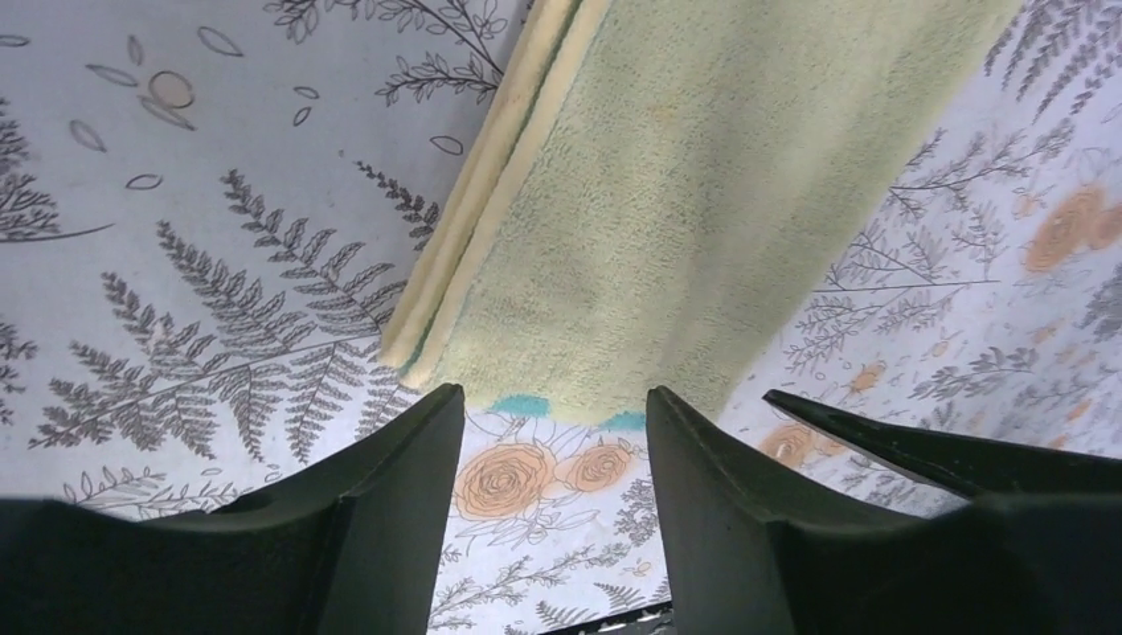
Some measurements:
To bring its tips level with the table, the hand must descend 3.9 centimetres.
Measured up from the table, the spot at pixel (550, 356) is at 1.6 centimetres.
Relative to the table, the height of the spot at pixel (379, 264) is 0.0 centimetres.
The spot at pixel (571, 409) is 1.6 centimetres above the table.
